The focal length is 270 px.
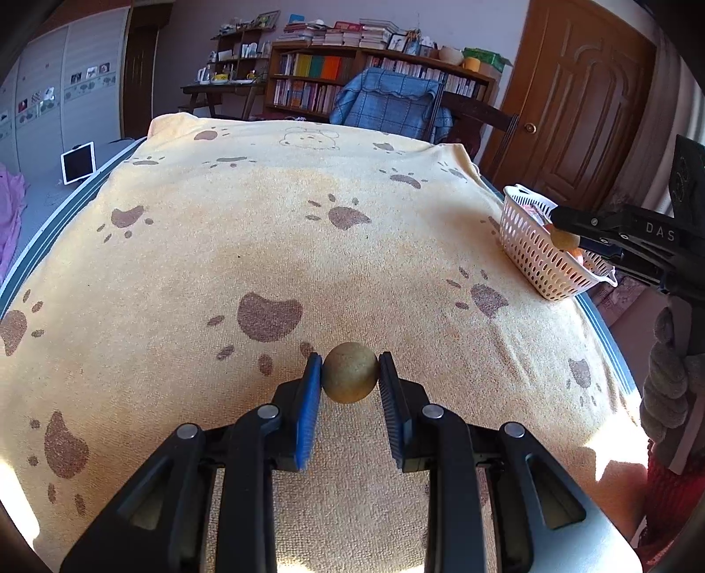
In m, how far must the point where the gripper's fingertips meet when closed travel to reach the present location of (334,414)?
0.031

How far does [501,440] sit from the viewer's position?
6.2 cm

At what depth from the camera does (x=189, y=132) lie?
0.367 metres

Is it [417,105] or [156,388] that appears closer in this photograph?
[156,388]

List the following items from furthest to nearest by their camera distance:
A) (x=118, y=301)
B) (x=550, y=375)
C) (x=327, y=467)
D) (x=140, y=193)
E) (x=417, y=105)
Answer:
(x=417, y=105)
(x=140, y=193)
(x=550, y=375)
(x=118, y=301)
(x=327, y=467)

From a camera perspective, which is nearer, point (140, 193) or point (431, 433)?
point (431, 433)

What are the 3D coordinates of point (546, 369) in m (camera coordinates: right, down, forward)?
(0.170, 0.068, 0.183)

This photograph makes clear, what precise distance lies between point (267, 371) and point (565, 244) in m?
0.228

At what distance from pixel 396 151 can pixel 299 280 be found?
394 mm

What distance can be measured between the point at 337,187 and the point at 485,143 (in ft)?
4.858

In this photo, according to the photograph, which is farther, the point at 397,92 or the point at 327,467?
the point at 397,92

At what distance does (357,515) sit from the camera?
0.095m

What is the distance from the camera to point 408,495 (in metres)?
0.106

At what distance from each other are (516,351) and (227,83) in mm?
2471

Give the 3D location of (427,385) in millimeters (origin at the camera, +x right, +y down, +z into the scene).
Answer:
(48, 58, 157)

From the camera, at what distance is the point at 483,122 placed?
973 millimetres

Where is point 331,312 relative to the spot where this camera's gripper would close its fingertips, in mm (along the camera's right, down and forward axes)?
(-12, -21, 52)

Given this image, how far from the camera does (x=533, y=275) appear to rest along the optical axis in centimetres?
25.4

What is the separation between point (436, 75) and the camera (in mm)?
1090

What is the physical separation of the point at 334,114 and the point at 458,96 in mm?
690

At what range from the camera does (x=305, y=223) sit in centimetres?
24.5

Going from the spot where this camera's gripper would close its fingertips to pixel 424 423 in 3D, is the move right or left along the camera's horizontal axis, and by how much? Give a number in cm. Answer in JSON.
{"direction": "right", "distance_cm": 2.3}

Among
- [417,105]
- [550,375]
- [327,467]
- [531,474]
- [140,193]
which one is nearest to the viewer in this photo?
[531,474]

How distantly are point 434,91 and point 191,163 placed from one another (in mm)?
1188

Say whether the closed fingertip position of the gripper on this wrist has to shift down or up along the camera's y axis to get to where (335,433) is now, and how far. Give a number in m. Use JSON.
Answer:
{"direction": "down", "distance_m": 0.038}

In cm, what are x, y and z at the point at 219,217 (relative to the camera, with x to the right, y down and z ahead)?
(-12.2, -6.9, 22.5)

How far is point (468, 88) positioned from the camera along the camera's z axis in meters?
1.040
